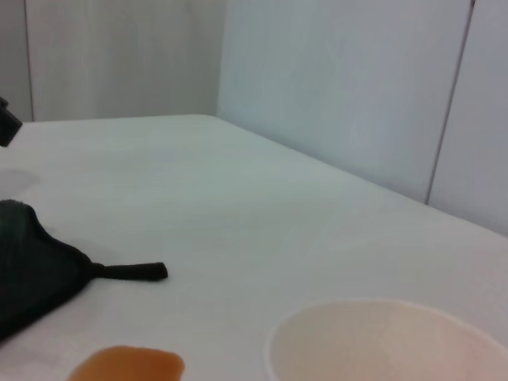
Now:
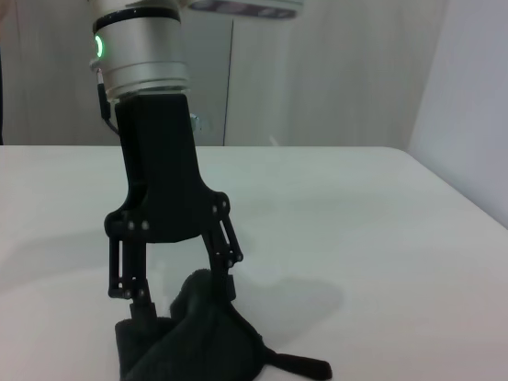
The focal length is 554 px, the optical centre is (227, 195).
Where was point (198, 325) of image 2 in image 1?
[6, 244]
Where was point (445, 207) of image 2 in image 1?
[257, 149]
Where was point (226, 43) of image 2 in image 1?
[22, 61]
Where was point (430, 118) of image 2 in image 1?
[231, 79]
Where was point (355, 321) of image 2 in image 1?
[186, 234]
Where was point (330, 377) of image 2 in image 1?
[165, 276]
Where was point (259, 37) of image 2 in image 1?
[56, 49]
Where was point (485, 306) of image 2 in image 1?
[304, 209]
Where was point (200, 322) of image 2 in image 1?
[8, 241]
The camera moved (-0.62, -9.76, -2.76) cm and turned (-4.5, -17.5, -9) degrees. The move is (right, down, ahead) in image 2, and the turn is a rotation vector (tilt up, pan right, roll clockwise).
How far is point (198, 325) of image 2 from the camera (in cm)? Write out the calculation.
Same point in image 1: (6, 244)
Lens distortion: small
With the camera's turn undone = (6, 244) rotated by (4.5, 17.5, 9) degrees = (184, 178)
Parallax in y = 178 − 325 = -147 px
Pixels from centre = 178 − 195 = -17 px
Depth = (focal length × move down − pixels from centre × move ahead) / parallax = (554 × (-9.76) − (-17) × (-2.76)) / (-147) = (-5407.04 − 46.92) / (-147) = -5453.96 / (-147) = 37.1 cm
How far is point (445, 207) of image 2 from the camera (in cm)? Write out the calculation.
Same point in image 1: (257, 149)
Lens distortion: small
With the camera's turn undone = (257, 149) rotated by (4.5, 17.5, 9) degrees = (447, 120)
Parallax in y = 120 − 207 = -87 px
Pixels from centre = 120 − 195 = -75 px
Depth = (focal length × move down − pixels from centre × move ahead) / parallax = (554 × (-9.76) − (-75) × (-2.76)) / (-87) = (-5407.04 − 207) / (-87) = -5614.04 / (-87) = 64.5 cm
